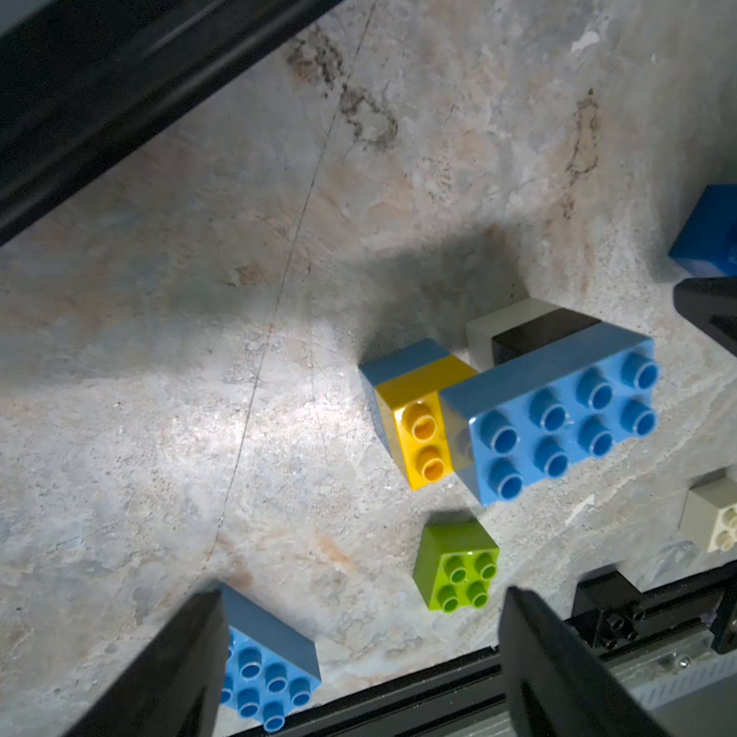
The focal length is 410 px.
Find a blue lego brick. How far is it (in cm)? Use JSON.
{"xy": [542, 413], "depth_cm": 11.8}
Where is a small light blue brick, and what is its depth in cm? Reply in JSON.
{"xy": [272, 666], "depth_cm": 17.8}
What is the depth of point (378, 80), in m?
0.131
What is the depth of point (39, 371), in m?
0.131
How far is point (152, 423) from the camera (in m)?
0.147
